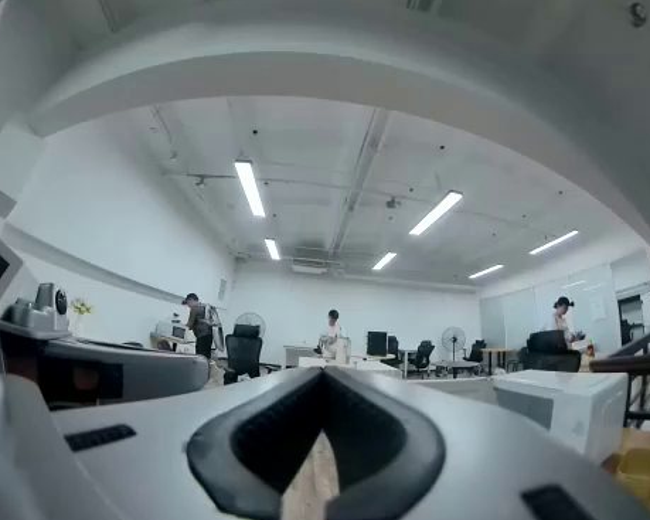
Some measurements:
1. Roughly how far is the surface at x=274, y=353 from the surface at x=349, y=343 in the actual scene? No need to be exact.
roughly 2.6 metres
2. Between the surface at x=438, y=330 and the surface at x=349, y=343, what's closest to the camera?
the surface at x=349, y=343
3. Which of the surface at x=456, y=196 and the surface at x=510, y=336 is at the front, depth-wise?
the surface at x=456, y=196
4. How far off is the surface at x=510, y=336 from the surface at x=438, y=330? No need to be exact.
roughly 1.8 metres
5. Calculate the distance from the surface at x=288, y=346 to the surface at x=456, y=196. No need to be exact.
roughly 4.2 metres
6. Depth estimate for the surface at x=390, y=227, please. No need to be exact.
roughly 4.2 metres
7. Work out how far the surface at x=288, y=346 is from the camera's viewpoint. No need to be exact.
roughly 4.5 metres
